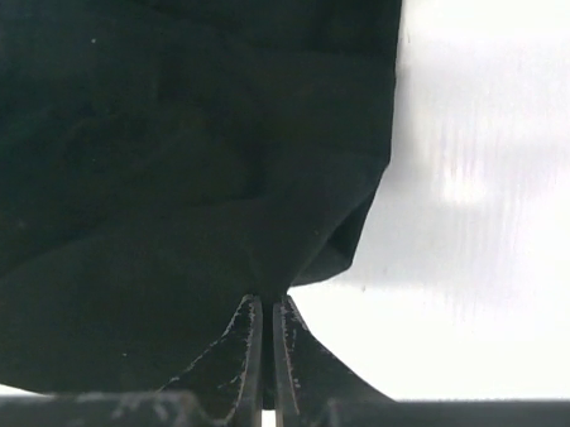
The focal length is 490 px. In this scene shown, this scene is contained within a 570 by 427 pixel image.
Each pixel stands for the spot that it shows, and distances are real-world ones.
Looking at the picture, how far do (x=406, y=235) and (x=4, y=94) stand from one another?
0.842ft

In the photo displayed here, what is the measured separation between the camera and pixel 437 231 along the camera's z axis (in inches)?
10.19

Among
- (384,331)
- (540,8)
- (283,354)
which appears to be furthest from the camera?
(384,331)

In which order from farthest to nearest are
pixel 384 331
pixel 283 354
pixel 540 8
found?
pixel 384 331 → pixel 540 8 → pixel 283 354

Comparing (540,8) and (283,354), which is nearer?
(283,354)

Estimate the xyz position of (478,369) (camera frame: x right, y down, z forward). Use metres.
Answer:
(0.101, 0.081, 0.253)

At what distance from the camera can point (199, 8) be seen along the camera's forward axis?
29.4 centimetres

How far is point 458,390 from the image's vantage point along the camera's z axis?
258mm

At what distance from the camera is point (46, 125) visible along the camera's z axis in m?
0.294

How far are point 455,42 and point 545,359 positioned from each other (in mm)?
162

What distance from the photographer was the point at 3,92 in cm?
30.5

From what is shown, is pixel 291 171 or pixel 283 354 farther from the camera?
pixel 291 171

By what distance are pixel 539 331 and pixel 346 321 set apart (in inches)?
3.91

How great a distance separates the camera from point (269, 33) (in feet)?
0.926

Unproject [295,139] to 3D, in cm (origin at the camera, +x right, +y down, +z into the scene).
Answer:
(0.5, -4.0, 27.5)

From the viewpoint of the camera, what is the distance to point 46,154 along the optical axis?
0.282 m

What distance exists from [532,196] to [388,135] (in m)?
0.077

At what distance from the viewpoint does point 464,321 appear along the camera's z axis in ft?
0.836

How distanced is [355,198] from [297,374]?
0.182 metres

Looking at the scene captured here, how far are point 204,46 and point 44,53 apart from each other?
0.337 feet

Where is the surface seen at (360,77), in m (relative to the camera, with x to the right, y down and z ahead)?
(0.040, -0.072, 0.268)

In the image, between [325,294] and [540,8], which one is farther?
[325,294]

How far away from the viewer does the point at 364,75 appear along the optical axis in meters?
0.267
